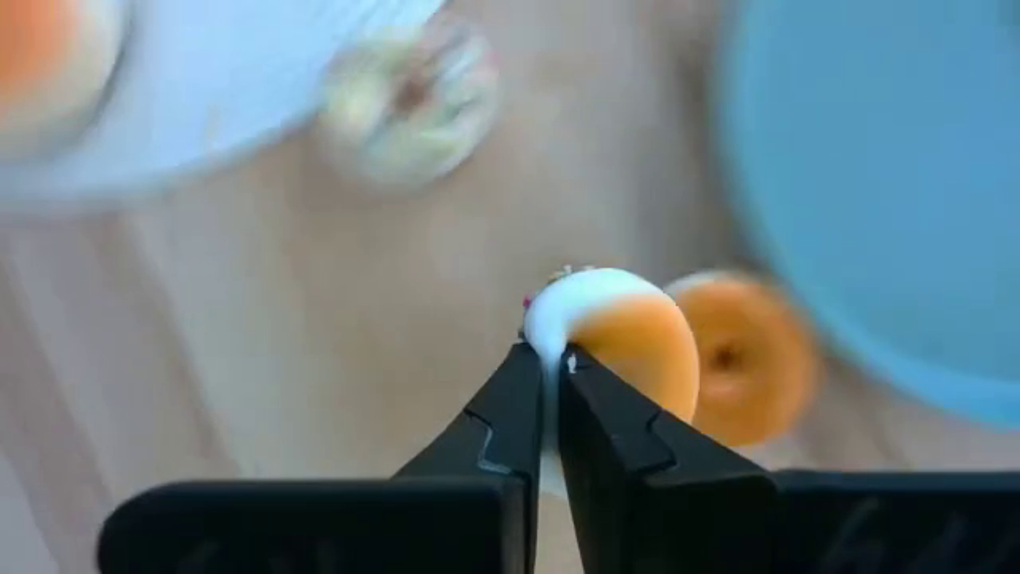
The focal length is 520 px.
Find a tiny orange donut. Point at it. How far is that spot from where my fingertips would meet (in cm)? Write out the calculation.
Where the fingertips would meet: at (557, 373), depth ~ 10.9 cm
Tiny orange donut: at (753, 335), depth ~ 14.2 cm
Forward = object depth - fingertip depth = 14.2 - 10.9 = 3.3 cm
Right of the fingertips ~ 5.7 cm
Down from the fingertips ~ -0.4 cm
Distance = sqrt(forward**2 + right**2 + down**2) = sqrt(3.3**2 + 5.7**2 + (-0.4)**2) = 6.6 cm
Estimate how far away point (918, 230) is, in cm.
15.3
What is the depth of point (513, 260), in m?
0.16
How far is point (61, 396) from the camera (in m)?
0.17
